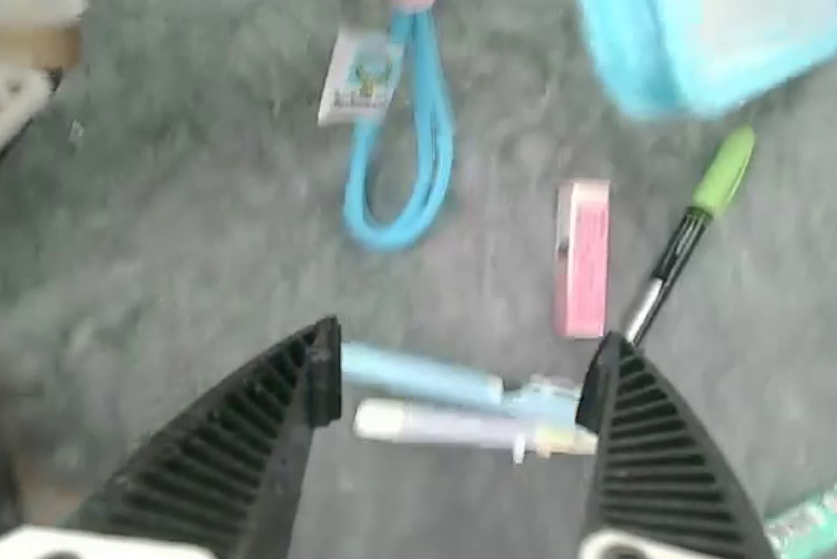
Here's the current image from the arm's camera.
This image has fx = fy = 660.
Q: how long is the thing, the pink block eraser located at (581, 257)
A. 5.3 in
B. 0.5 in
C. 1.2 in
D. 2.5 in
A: D
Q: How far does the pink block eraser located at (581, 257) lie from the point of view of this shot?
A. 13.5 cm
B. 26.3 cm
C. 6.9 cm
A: B
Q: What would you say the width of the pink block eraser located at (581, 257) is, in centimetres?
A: 2.0 cm
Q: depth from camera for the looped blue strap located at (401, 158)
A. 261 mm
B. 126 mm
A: A
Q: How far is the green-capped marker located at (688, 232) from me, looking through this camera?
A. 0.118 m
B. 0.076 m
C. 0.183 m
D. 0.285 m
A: D
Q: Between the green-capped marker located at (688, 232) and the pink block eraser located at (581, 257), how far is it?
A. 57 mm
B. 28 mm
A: A
